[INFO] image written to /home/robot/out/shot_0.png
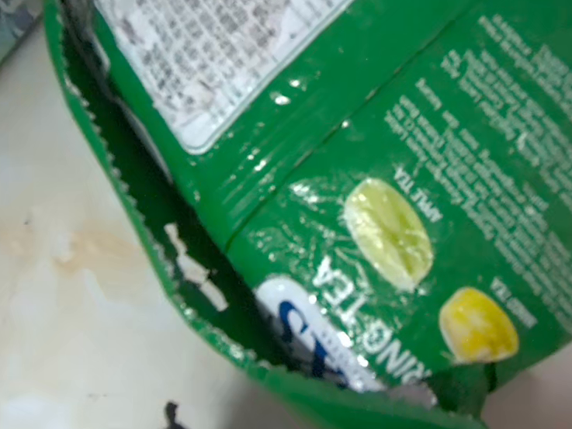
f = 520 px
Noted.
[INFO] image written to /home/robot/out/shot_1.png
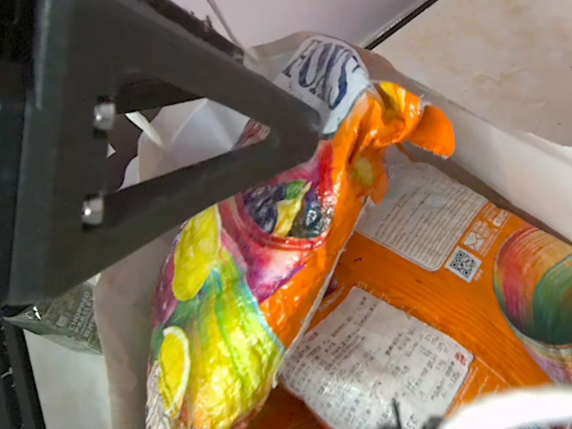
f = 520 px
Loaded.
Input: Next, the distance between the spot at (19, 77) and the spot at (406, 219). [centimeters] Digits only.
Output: 14.6
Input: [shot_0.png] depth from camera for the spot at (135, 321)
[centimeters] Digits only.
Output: 12.3
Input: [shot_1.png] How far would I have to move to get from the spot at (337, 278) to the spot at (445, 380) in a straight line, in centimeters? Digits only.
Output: 5.6
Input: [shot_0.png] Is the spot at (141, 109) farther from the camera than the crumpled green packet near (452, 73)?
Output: Yep.
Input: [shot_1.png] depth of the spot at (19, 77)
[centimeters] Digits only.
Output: 11.7
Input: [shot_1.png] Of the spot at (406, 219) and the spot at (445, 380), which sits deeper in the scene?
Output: spot at (406, 219)
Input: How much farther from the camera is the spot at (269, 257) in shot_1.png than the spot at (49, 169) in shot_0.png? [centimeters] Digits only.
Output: 4.2
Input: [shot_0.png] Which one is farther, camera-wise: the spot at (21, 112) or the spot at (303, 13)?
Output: spot at (21, 112)
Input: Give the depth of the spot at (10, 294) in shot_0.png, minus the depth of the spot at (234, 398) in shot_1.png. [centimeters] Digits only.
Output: -4.2
